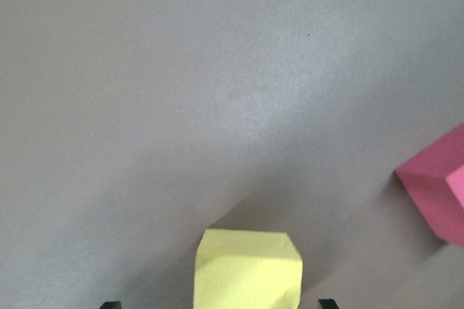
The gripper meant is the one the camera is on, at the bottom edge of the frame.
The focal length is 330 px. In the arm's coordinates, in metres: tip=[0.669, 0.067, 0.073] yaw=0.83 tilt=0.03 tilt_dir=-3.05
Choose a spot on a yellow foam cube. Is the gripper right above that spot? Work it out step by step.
Yellow foam cube: at (246, 293)
Spot straight below the gripper: (222, 293)
Gap right in the picture ~ 0.013 m
Gap up in the picture ~ 0.001 m
Picture right, in the arm's axes = (cos(yaw), sin(yaw)) = (cos(0.83), sin(0.83)) = (0.675, 0.738)
Picture up, in the arm's axes = (-sin(yaw), cos(yaw)) = (-0.738, 0.675)
Move = gap right * picture right + gap up * picture up = 0.013 * (0.675, 0.738) + 0.001 * (-0.738, 0.675) = (0.008, 0.010) m
Goal = tip + move = (0.669, 0.067) + (0.008, 0.010) = (0.677, 0.077) m
Length of the move = sqrt(0.008**2 + 0.010**2) = 0.013 m
Lined up (within 0.02 m)? 0.013 < 0.02, so yes
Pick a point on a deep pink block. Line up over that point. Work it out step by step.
Deep pink block: at (458, 181)
Spot straight below the gripper: (222, 293)
Gap right in the picture ~ 0.128 m
Gap up in the picture ~ 0.059 m
Picture right, in the arm's axes = (cos(yaw), sin(yaw)) = (cos(0.83), sin(0.83)) = (0.675, 0.738)
Picture up, in the arm's axes = (-sin(yaw), cos(yaw)) = (-0.738, 0.675)
Move = gap right * picture right + gap up * picture up = 0.128 * (0.675, 0.738) + 0.059 * (-0.738, 0.675) = (0.043, 0.134) m
Goal = tip + move = (0.669, 0.067) + (0.043, 0.134) = (0.712, 0.201) m
Length of the move = sqrt(0.043**2 + 0.134**2) = 0.141 m
Lined up to begin with (within 0.02 m)? 0.141 >= 0.02, so no
